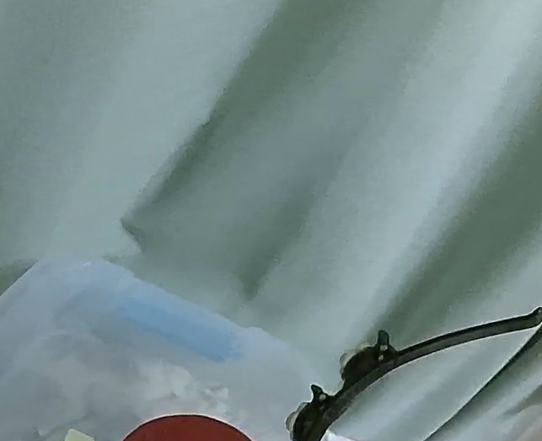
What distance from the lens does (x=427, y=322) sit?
1.607ft

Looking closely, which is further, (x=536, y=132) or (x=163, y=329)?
(x=536, y=132)

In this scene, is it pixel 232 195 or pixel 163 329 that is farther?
pixel 232 195

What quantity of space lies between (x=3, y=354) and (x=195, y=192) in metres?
0.237

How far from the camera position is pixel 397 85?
394 millimetres

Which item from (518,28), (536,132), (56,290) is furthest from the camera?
(536,132)

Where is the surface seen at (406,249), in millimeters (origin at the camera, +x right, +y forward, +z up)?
(130, 488, -22)

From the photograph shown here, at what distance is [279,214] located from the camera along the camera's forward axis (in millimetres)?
453

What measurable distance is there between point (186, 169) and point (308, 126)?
119mm

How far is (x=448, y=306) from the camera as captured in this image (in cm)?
47.7

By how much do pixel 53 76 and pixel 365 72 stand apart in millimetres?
228

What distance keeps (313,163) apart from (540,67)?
23.6 centimetres

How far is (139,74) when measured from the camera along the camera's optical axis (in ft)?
1.220

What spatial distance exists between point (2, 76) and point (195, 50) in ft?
0.473

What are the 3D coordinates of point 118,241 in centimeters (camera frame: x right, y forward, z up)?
(-15.2, 50.8, -1.8)

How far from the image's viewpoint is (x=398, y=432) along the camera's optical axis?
1.780 ft

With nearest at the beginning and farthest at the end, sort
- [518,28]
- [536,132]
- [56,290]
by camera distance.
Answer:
[56,290] < [518,28] < [536,132]

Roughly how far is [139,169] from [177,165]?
1.71 inches

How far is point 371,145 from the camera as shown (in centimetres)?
41.7

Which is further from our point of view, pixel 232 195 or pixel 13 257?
pixel 232 195

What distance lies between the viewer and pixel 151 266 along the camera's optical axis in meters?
0.513

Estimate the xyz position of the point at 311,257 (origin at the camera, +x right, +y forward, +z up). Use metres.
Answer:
(0.036, 0.460, -0.032)

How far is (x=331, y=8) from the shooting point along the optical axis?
15.35 inches
